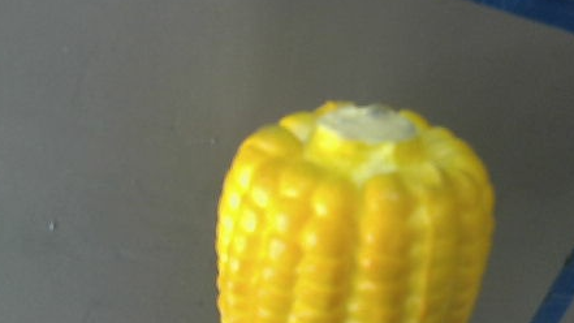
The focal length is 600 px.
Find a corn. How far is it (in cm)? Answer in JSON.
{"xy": [354, 214], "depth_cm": 9.7}
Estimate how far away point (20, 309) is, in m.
0.16
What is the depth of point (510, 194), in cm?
16.9
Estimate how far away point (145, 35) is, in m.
0.14
